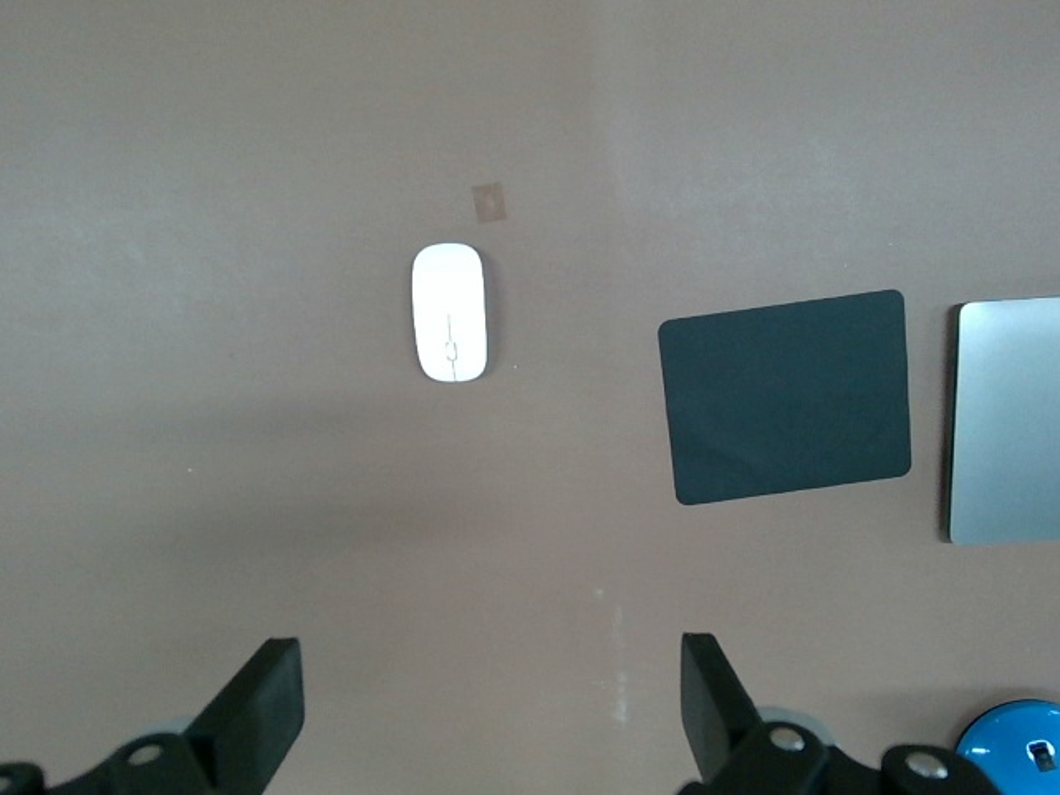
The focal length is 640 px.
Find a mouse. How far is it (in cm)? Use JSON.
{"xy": [448, 269], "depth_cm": 52.3}
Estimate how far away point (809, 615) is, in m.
0.584
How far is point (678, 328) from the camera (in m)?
0.538
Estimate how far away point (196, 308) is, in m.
0.537
